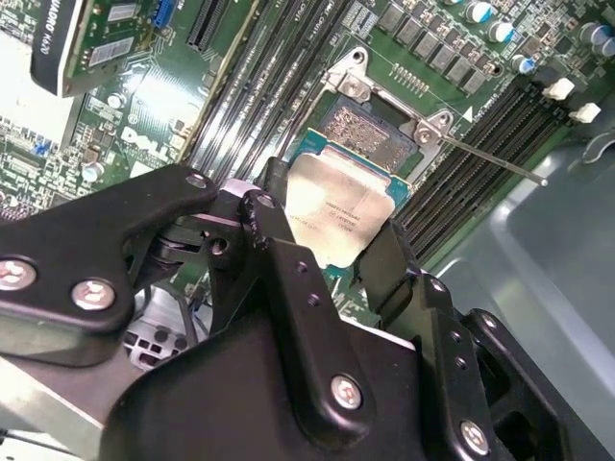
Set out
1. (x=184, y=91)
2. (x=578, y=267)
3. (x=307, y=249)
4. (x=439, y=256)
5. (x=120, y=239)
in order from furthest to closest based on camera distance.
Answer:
(x=439, y=256) > (x=184, y=91) > (x=578, y=267) > (x=307, y=249) > (x=120, y=239)

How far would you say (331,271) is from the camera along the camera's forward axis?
0.547ft

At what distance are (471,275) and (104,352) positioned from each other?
0.211 metres

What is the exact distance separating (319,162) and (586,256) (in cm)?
13.4

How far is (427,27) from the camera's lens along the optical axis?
6.99 inches

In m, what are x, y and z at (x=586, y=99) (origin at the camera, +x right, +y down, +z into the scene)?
(0.136, -0.063, 0.182)

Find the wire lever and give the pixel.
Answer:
[490,158]

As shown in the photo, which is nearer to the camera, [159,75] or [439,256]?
[159,75]

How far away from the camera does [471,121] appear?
202 mm

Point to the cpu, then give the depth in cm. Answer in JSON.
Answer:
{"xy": [336, 214], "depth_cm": 14.7}

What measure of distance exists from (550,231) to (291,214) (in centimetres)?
14.1

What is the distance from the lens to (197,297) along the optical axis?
0.267 m

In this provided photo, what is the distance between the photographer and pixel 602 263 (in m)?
0.165

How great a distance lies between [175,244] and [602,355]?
6.44 inches

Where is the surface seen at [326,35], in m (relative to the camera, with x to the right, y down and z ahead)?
(0.010, -0.092, 0.180)

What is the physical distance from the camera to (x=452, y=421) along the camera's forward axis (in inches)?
2.65

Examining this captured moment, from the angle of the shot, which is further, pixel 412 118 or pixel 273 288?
pixel 412 118

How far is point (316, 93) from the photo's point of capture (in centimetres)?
19.4

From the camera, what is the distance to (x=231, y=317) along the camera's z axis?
0.095 meters
